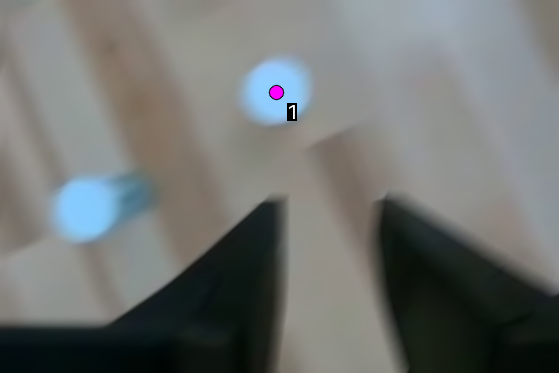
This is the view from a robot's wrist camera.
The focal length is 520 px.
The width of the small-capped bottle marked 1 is 2.7 centimetres.
